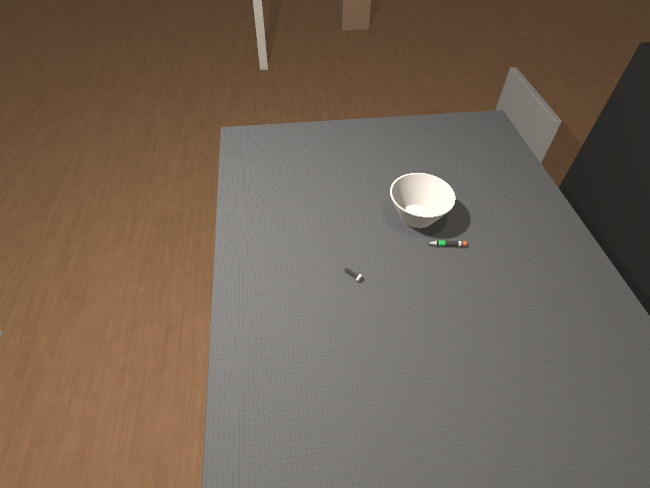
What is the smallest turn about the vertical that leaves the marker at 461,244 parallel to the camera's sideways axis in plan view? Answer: 0°.
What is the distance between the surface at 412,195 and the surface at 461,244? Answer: 0.183 m.
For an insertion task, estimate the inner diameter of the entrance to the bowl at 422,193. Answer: 0.148 m.
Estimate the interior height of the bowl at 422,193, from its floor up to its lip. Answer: 0.073 m.
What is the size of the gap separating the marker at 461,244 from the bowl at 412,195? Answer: 0.043 m.
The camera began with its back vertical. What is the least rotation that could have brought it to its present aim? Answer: 49°.
